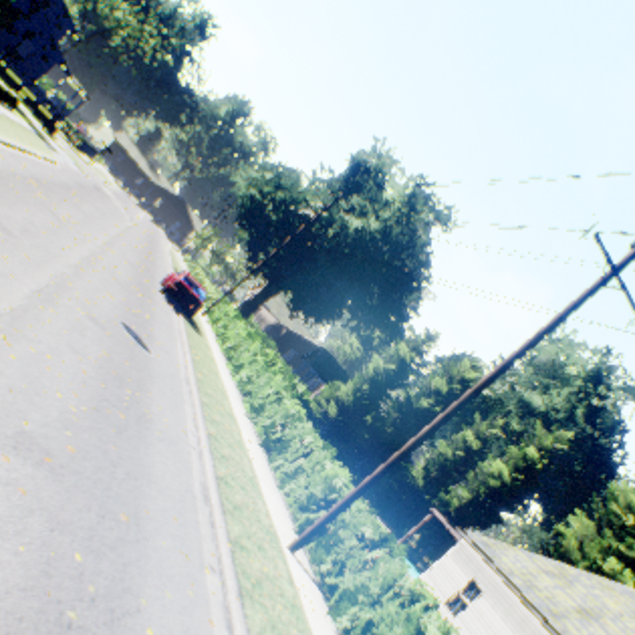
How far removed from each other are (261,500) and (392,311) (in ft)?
187

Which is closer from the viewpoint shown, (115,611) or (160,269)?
(115,611)

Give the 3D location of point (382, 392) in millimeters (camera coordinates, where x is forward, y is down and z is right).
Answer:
(48019, 5855, 4933)

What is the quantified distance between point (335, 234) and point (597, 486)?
130 feet

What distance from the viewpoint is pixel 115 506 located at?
7585 millimetres

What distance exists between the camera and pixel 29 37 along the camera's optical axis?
6924 centimetres

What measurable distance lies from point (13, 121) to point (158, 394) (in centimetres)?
2310

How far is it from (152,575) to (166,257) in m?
57.4

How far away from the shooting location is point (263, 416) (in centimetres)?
2328

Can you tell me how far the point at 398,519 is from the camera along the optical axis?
5063cm

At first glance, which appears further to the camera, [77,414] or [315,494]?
[315,494]

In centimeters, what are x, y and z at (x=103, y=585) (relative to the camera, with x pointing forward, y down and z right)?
(589, 255, -201)

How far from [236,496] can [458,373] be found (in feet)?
132

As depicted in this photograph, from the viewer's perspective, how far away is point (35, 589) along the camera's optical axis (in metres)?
4.98

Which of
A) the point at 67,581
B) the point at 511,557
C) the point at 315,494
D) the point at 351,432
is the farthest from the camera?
the point at 351,432

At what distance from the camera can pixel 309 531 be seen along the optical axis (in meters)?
12.8

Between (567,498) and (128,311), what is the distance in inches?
2612

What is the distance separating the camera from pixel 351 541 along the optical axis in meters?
13.1

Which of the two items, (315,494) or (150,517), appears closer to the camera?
(150,517)

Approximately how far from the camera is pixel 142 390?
1335 centimetres

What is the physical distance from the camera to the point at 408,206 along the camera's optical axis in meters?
59.1

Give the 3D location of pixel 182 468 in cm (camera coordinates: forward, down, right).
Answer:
(1133, 274, -238)

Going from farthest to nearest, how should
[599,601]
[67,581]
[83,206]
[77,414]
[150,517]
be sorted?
[83,206] → [599,601] → [77,414] → [150,517] → [67,581]
